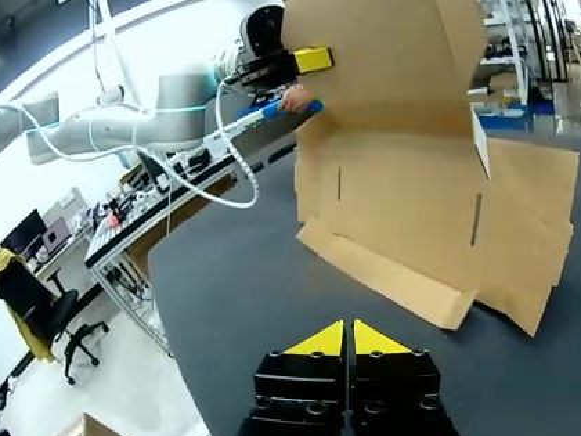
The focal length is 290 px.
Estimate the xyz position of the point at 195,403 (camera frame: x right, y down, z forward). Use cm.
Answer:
(-11.0, 18.9, 25.1)

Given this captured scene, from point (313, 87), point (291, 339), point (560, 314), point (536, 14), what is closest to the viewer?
point (560, 314)

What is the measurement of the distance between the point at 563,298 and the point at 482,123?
2321 millimetres

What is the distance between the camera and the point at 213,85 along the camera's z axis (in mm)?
476

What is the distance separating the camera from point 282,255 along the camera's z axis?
1.379ft

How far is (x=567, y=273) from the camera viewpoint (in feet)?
0.568

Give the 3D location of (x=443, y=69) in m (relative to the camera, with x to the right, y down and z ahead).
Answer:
(0.099, -0.103, 0.160)

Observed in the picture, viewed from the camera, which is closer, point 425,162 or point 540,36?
point 425,162

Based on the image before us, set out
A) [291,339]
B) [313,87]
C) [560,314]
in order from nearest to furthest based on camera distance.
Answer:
1. [560,314]
2. [291,339]
3. [313,87]

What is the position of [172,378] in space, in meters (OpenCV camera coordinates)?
(-0.694, 0.854, 1.337)

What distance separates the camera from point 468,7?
0.390 ft

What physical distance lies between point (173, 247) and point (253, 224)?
0.237 m

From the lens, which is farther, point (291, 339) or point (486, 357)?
point (291, 339)

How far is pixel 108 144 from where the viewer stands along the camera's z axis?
1.549 ft

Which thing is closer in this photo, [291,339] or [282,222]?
[291,339]

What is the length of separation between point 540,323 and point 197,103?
566mm

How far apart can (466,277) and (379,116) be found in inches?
6.90

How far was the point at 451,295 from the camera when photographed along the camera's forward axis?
0.756 feet

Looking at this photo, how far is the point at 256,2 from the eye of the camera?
3087 mm

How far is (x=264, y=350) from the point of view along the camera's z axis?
27.8 centimetres

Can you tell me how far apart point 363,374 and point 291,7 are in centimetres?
33.6

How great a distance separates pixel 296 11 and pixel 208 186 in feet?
4.169

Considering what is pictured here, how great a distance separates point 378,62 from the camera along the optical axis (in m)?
0.212
